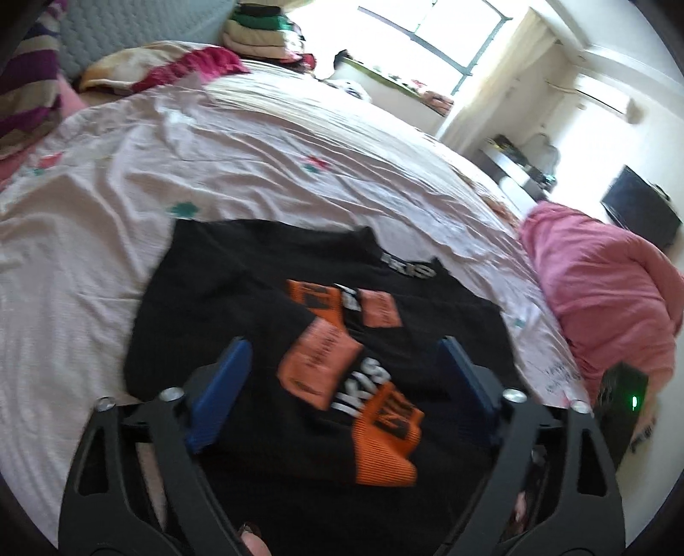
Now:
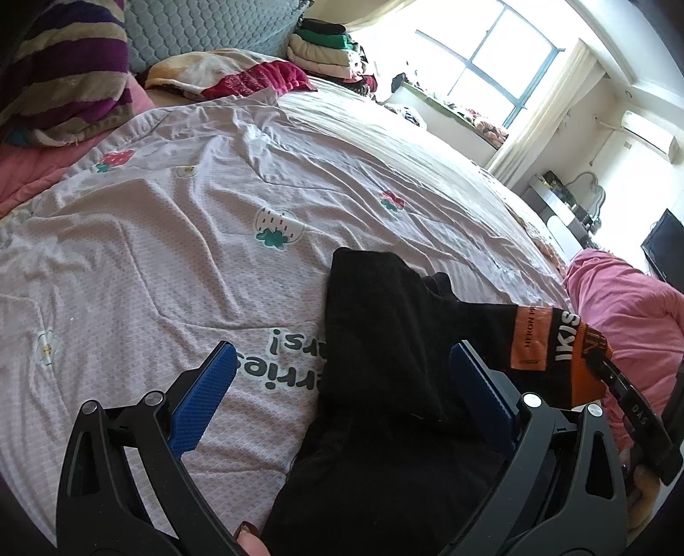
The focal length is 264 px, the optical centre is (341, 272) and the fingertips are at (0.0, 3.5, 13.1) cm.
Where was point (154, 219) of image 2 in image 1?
[75, 208]
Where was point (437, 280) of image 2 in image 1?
[360, 234]
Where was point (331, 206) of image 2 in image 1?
[245, 174]
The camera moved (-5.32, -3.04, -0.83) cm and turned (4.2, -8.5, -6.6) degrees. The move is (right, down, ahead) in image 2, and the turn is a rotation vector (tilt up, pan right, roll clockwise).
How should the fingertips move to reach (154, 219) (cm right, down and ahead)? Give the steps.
Same point in image 1: (75, 208)
Lens distortion: too large to triangulate
Depth ≈ 21.8 cm
Right of the camera ≈ -19.3 cm
Down from the camera ≈ -5.5 cm
Offset = (right, down, depth) − fingertips = (-19.3, -5.5, 21.8) − (0.0, 3.5, 13.1) = (-19.3, -9.0, 8.7) cm
If I closed now, would that point be between the fingertips? no
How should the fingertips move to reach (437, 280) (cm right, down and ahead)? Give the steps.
Same point in image 1: (360, 234)
Lens distortion: too large to triangulate
Depth ≈ 34.0 cm
Right of the camera ≈ 13.0 cm
Down from the camera ≈ 1.1 cm
Offset = (right, down, depth) − fingertips = (13.0, 1.1, 34.0) − (0.0, 3.5, 13.1) = (13.0, -2.4, 20.9) cm
If I closed now, would that point be between the fingertips? no
